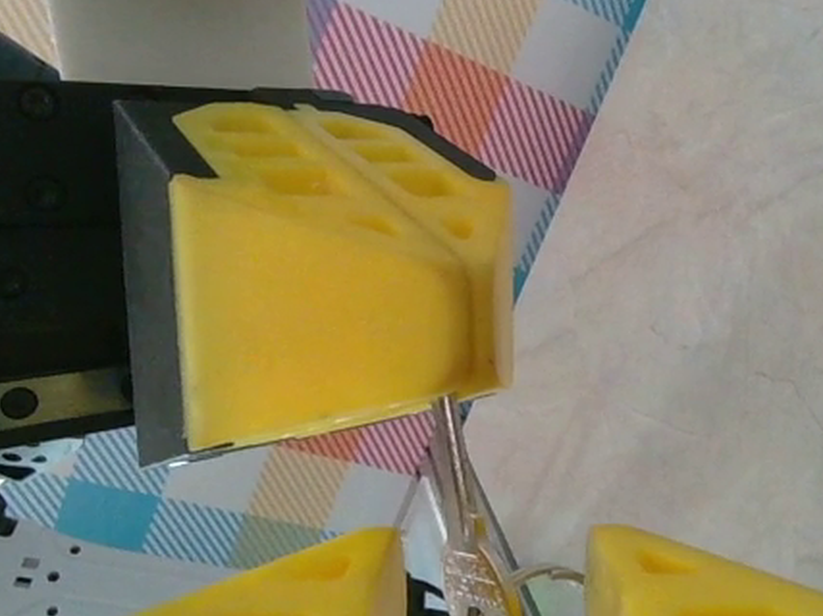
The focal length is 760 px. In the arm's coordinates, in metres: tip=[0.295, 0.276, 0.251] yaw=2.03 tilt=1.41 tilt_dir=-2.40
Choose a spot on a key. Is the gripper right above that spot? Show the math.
Key: pixel (475, 570)
Spot straight below the gripper: (492, 565)
Gap right in the picture ≈ 0.000 m
Gap up in the picture ≈ -0.001 m
Picture right, in the arm's axes = (cos(yaw), sin(yaw)) = (cos(2.03), sin(2.03)) = (-0.443, 0.896)
Picture up, in the arm's axes = (-sin(yaw), cos(yaw)) = (-0.896, -0.443)
Move = gap right × picture right + gap up × picture up = 0.000 × (-0.443, 0.896) + (-0.001) × (-0.896, -0.443) = (0.001, 0.000) m
New position = tip + move = (0.295, 0.276) + (0.001, 0.000) = (0.296, 0.276) m
Distance to move = √(0.001² + 0.000²) = 0.001 m
Lined up (within 0.02 m)? 0.001 < 0.02, so yes
